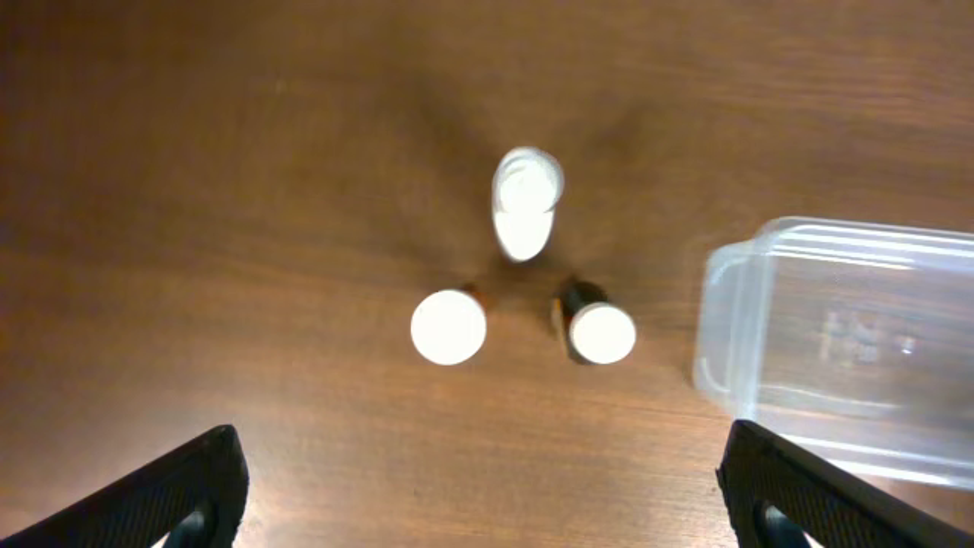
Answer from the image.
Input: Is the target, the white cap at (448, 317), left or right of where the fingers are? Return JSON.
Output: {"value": "left"}
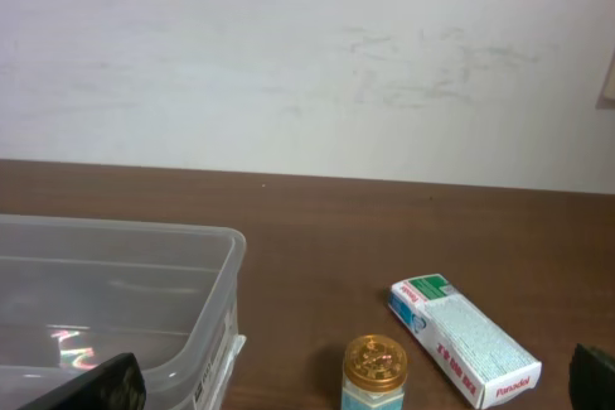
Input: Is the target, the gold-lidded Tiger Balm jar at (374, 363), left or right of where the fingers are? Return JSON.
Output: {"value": "right"}
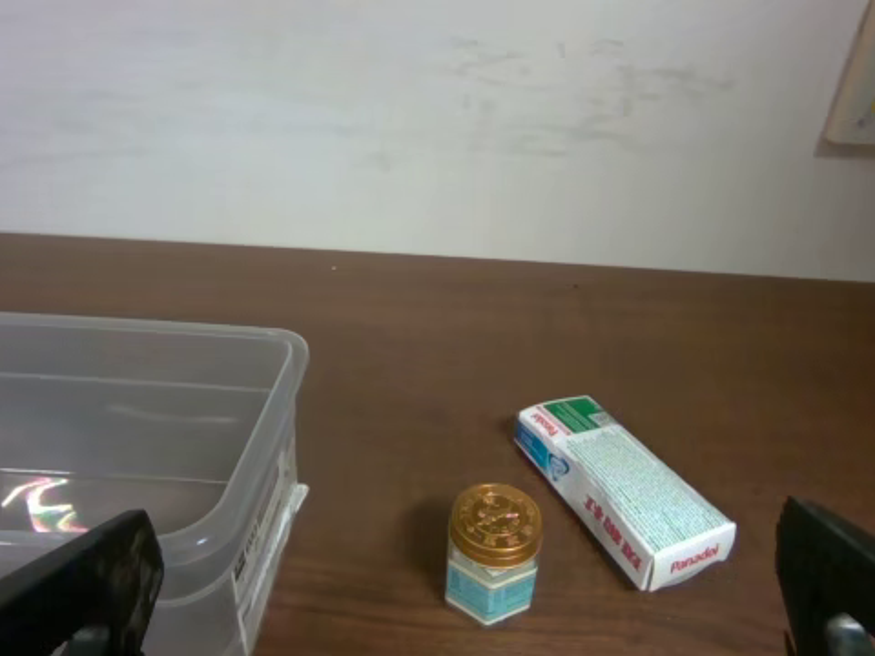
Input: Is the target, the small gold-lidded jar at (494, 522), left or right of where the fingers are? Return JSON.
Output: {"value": "right"}
